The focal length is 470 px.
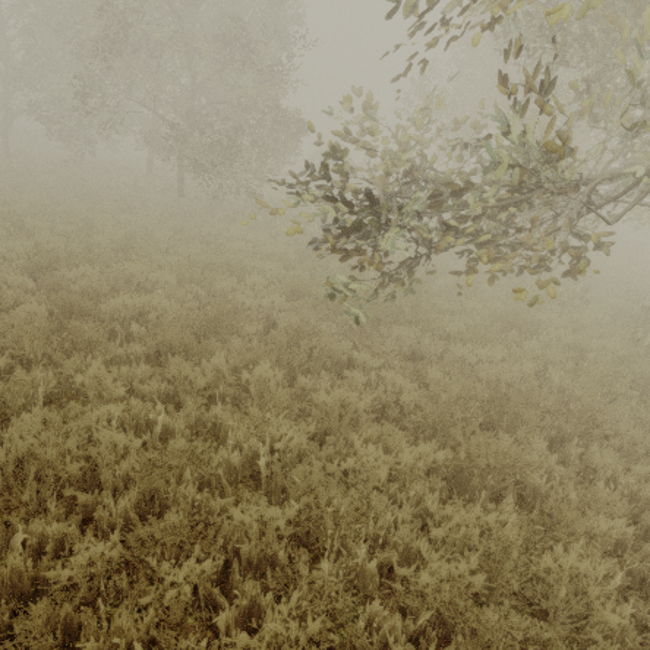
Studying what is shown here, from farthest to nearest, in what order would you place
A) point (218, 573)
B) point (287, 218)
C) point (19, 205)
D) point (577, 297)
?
1. point (287, 218)
2. point (19, 205)
3. point (577, 297)
4. point (218, 573)

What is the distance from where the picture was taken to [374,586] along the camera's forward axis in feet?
11.8

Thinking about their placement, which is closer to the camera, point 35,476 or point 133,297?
point 35,476

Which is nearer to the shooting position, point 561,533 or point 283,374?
point 561,533

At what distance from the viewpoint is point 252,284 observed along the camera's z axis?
9.57 metres

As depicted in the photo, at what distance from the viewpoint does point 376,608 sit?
3.20m

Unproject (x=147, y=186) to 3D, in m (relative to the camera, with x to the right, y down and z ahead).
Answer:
(-8.15, -6.30, 20.42)

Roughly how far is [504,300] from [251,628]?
31.6 feet

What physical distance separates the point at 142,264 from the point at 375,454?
22.7 feet

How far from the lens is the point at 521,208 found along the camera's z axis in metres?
5.69

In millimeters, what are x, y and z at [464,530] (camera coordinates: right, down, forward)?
(1041, 1575, 3758)

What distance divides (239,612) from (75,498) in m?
1.84

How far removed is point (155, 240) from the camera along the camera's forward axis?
36.7ft

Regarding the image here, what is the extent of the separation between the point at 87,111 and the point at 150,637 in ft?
55.7

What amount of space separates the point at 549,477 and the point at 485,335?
11.8 ft

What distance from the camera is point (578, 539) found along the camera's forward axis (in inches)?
157

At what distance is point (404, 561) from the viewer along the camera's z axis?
155 inches

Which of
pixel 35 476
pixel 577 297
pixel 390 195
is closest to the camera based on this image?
pixel 35 476

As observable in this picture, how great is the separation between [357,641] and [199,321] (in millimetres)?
4972

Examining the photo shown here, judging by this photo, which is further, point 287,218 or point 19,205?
point 287,218

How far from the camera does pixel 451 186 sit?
19.5 feet

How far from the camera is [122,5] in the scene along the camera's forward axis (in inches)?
549

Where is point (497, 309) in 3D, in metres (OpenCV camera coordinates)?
(3.26, -0.31, 9.61)
